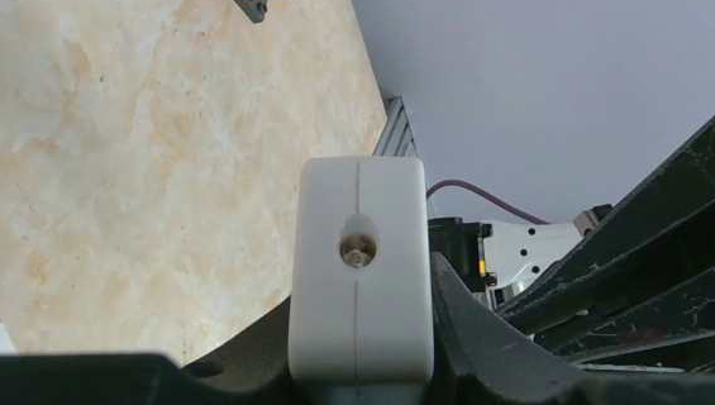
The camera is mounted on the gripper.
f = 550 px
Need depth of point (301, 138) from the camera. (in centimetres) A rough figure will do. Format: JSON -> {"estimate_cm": 53}
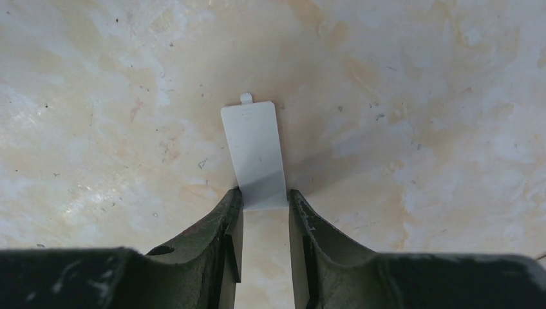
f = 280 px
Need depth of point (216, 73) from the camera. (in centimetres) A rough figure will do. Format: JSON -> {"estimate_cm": 12}
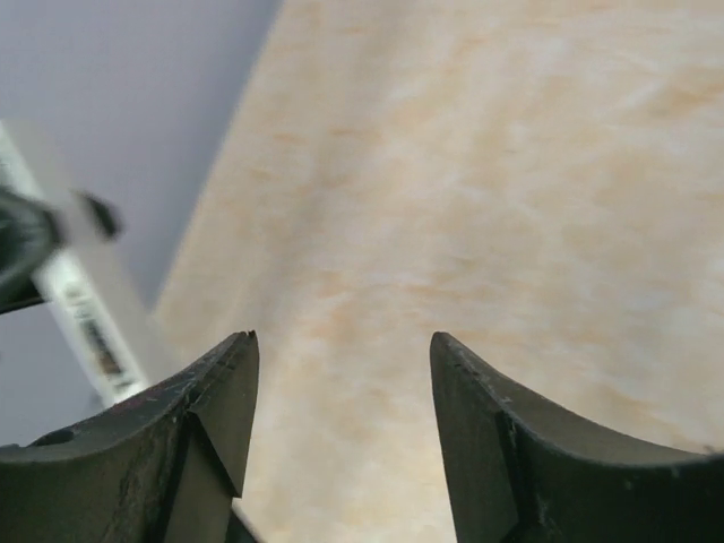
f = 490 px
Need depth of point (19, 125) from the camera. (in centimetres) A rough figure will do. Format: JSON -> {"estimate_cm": 22}
